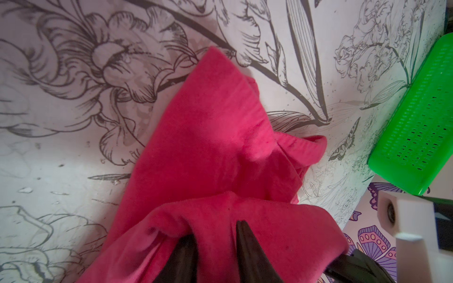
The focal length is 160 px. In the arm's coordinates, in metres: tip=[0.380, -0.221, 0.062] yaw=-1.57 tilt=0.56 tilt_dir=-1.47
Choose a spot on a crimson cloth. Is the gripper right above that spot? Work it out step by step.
Crimson cloth: at (219, 171)
Spot straight below the gripper: (189, 182)
Offset right in the picture ≈ 0.024 m
Offset up in the picture ≈ 0.005 m
Picture right, in the arm's axes = (cos(yaw), sin(yaw)) = (cos(-1.57), sin(-1.57)) = (0.001, -1.000)
Picture up, in the arm's axes = (-sin(yaw), cos(yaw)) = (1.000, 0.001)
Move = offset right × picture right + offset up × picture up = 0.024 × (0.001, -1.000) + 0.005 × (1.000, 0.001) = (0.005, -0.024) m
New position = tip + move = (0.380, -0.221) + (0.005, -0.024) = (0.385, -0.245) m
Distance to move = √(0.005² + (-0.024)²) = 0.025 m
Lined up (within 0.02 m)? 0.025 ≥ 0.02, so no
